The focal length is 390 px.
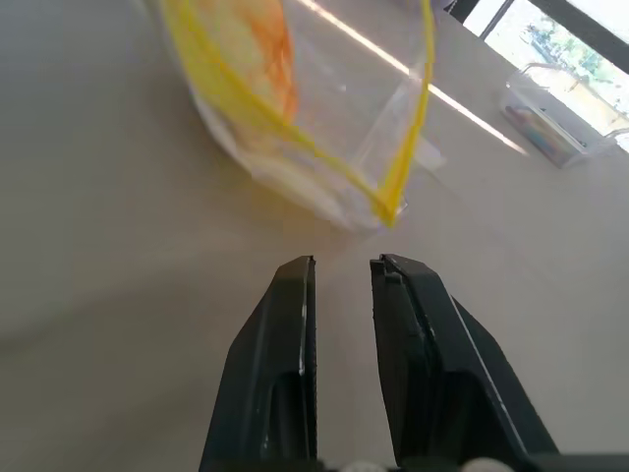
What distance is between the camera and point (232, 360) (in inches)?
2.56

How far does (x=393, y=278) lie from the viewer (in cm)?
7.8

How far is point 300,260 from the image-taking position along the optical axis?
8.7 centimetres

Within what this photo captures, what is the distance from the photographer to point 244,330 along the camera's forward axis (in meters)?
0.069

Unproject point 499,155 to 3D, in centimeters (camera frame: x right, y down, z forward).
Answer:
(15.6, -6.8, 31.5)

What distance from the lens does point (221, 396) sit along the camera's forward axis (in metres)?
0.060

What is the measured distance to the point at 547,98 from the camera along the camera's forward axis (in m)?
0.406

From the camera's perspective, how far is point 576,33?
0.657 metres

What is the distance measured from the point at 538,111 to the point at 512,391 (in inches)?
15.04

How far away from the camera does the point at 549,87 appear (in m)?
0.410

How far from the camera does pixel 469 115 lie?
34.2 cm

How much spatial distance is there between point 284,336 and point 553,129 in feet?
1.258

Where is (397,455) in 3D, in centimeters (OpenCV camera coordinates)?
(1.6, 4.0, 6.9)

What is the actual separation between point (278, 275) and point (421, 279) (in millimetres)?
29

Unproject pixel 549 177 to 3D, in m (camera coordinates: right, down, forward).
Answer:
(0.210, -0.053, 0.334)

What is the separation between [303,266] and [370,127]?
0.142m
